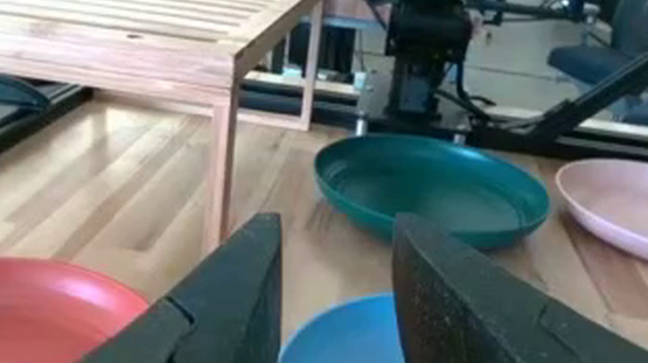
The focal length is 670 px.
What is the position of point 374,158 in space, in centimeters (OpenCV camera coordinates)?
(4.8, -2.3, 65.5)

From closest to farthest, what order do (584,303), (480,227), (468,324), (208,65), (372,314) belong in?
(468,324), (208,65), (372,314), (584,303), (480,227)

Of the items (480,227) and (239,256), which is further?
(480,227)

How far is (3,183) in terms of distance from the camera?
0.541m

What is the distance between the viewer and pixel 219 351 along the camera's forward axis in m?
0.063

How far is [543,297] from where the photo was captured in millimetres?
79

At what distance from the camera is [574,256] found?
21.33 inches

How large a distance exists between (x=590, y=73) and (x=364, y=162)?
219.0cm

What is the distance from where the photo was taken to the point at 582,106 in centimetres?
74.3

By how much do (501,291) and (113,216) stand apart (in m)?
0.470

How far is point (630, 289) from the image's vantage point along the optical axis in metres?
0.504

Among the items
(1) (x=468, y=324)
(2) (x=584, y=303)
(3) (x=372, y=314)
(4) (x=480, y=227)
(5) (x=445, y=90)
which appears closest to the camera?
(1) (x=468, y=324)

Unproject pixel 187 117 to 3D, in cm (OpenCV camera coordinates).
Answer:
(-15.2, -7.2, 73.9)

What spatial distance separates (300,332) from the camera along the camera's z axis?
0.357 metres

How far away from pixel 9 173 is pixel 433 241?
542 mm

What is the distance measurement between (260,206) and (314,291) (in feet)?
0.413

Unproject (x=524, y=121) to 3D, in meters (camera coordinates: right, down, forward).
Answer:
(0.227, -0.070, 0.775)

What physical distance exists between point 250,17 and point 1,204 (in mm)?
251

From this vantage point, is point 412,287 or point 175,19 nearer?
point 412,287

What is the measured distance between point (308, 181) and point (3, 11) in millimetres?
321

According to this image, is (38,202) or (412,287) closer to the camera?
(412,287)

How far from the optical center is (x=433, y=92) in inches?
29.43

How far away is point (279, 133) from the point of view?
28.51 inches
